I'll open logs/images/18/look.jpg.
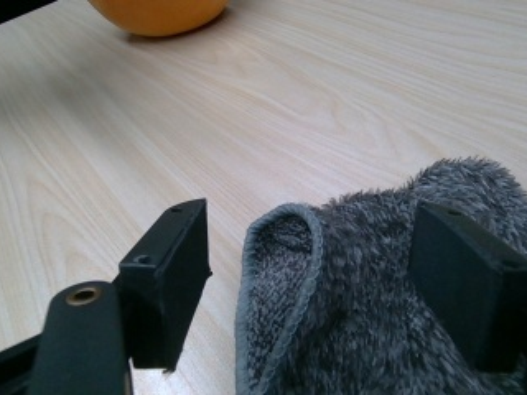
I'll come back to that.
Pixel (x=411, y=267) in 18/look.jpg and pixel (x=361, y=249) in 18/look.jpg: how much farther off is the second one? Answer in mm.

30

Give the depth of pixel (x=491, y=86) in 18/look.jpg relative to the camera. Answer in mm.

220

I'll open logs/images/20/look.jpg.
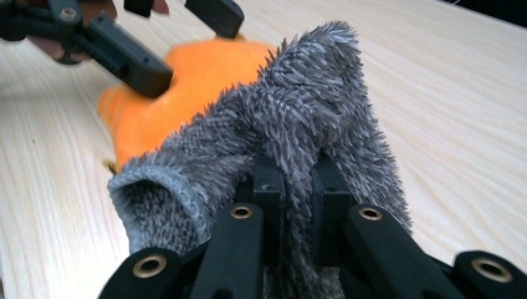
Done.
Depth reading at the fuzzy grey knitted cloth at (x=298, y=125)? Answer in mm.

85

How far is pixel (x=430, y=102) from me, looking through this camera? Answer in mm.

262

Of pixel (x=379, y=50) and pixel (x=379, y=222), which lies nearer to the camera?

pixel (x=379, y=222)

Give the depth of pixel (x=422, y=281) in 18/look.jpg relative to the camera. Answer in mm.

93

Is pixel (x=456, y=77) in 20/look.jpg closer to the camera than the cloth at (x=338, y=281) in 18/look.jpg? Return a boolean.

false

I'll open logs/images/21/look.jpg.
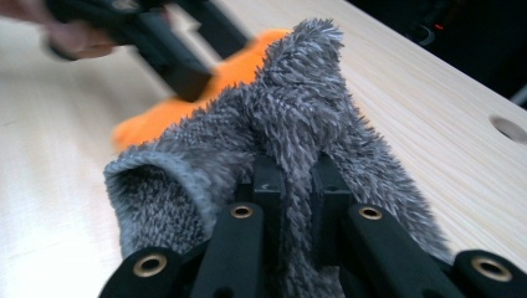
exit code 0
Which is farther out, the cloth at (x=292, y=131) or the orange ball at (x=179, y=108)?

orange ball

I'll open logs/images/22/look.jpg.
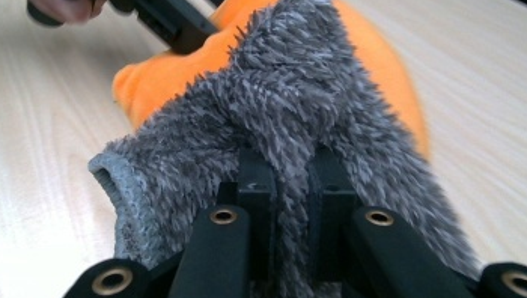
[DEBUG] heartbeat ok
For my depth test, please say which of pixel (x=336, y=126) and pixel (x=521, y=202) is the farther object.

pixel (x=521, y=202)

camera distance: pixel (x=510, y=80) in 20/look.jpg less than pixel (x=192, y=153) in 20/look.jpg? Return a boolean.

false

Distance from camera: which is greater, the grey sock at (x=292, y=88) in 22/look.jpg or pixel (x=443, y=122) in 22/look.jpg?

pixel (x=443, y=122) in 22/look.jpg

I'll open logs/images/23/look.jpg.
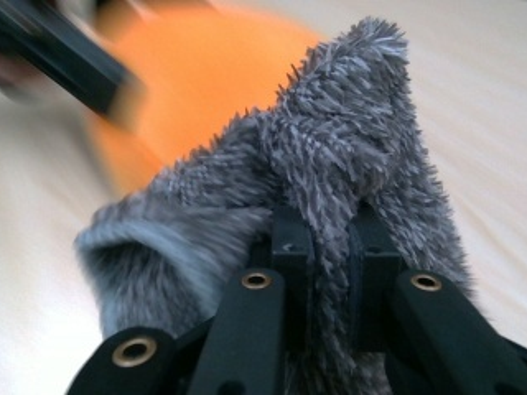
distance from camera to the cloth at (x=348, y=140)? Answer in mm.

85

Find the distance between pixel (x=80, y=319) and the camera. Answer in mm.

166

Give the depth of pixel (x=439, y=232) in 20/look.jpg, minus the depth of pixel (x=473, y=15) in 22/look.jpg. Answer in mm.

-210

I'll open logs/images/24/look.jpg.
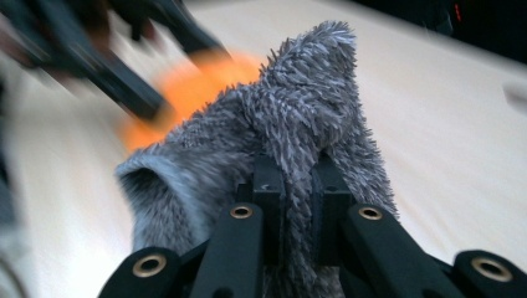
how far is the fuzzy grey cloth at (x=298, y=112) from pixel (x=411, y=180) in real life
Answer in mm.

173

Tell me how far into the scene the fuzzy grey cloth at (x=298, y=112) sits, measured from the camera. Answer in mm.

89

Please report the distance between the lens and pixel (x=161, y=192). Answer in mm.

100

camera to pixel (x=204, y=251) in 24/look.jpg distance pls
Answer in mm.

68

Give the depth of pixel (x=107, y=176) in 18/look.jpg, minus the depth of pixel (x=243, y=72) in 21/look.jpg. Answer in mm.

94

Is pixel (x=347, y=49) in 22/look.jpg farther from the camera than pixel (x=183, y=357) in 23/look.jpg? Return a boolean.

true

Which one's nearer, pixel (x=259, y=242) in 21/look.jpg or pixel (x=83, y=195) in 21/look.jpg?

pixel (x=259, y=242) in 21/look.jpg

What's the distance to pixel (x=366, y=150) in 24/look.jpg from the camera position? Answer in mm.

107

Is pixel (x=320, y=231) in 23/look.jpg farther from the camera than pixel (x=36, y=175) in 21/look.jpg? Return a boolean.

false

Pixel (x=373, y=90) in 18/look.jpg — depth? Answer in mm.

238

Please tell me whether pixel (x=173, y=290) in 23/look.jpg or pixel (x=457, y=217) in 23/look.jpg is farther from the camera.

pixel (x=457, y=217) in 23/look.jpg

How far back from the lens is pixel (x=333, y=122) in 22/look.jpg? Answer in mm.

90

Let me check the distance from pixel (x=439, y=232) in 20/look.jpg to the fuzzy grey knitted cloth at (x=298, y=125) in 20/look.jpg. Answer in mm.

150

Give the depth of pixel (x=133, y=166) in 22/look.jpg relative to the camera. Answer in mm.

90

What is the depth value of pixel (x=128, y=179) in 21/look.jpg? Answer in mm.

99

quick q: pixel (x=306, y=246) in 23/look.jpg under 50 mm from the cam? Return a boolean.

false

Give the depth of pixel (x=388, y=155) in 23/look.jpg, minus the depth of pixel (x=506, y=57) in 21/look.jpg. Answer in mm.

-1240

